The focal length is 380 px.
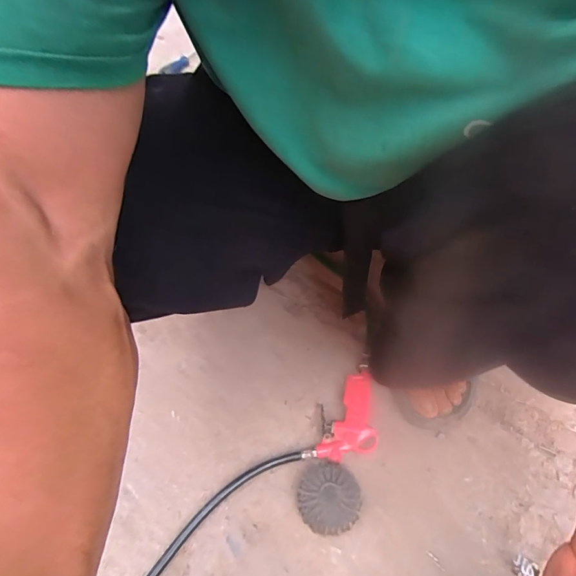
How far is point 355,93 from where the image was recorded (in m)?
0.21

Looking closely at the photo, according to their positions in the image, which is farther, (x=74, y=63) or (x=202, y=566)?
(x=202, y=566)

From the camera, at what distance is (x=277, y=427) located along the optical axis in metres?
0.51

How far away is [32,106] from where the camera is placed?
15.9cm

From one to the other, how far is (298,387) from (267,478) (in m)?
0.13

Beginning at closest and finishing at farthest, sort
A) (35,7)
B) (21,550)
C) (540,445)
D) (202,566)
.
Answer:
(21,550)
(35,7)
(202,566)
(540,445)

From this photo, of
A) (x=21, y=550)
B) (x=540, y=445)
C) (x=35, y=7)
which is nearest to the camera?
(x=21, y=550)

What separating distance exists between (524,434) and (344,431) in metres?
0.24

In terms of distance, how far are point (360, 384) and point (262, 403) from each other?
5.58 inches

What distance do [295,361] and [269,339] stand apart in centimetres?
5.9

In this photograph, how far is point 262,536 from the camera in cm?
43.0

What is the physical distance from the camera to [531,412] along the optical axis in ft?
1.60

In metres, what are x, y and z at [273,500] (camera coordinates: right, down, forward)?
(-0.015, 0.255, 0.452)

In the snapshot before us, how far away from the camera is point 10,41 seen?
0.15 metres

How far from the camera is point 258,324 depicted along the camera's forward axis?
0.62 m

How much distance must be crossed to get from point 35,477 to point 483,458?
1.626 ft

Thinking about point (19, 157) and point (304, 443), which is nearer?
point (19, 157)

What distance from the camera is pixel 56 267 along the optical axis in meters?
0.17

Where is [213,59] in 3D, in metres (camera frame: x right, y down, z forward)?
(-0.043, -0.135, 0.229)

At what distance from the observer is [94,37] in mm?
169

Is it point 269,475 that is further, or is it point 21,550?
point 269,475

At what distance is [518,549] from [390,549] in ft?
0.47

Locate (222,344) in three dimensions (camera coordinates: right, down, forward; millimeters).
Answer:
(-99, 89, 599)
